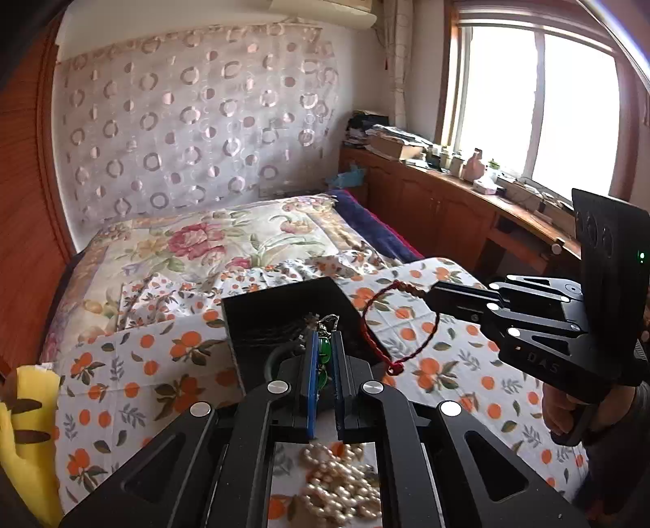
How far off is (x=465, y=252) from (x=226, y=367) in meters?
1.417

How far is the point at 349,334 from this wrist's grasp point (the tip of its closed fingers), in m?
0.135

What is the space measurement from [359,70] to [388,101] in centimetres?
40.4

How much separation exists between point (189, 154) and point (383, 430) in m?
2.036

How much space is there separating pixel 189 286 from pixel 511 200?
1741 millimetres

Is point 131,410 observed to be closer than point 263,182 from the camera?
Yes

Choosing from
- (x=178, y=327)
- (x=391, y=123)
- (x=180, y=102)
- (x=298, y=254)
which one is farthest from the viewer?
(x=391, y=123)

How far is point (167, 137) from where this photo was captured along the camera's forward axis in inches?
53.47

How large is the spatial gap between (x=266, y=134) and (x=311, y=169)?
20.41 inches

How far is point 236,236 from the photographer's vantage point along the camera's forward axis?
100.5 centimetres

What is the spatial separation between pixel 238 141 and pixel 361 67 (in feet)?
4.283

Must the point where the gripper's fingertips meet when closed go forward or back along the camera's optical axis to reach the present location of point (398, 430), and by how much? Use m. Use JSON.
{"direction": "back", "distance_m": 0.072}

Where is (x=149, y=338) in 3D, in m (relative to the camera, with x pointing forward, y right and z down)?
(0.252, -0.220, 0.078)

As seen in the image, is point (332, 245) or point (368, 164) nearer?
point (332, 245)

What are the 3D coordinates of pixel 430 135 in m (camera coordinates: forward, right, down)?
(1.651, 0.858, -1.136)

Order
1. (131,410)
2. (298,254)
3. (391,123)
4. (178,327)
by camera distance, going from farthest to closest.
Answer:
(391,123)
(298,254)
(178,327)
(131,410)

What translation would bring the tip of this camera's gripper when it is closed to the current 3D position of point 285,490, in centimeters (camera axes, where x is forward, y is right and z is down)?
(1.7, -3.1, 14.1)

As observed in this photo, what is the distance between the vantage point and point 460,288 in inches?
6.35

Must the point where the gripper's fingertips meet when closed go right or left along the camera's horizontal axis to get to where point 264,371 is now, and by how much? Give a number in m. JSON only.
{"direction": "left", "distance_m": 0.058}

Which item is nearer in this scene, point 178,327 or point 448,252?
point 178,327

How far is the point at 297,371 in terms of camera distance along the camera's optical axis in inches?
3.67

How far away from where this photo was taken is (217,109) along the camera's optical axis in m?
1.423

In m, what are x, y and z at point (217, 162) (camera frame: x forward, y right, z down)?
(1.678, -0.833, -0.886)

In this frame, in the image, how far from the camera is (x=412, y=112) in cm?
169.9

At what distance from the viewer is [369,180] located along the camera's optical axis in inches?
73.49

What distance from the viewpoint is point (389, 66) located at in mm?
1519

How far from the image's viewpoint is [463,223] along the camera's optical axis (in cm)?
124.9
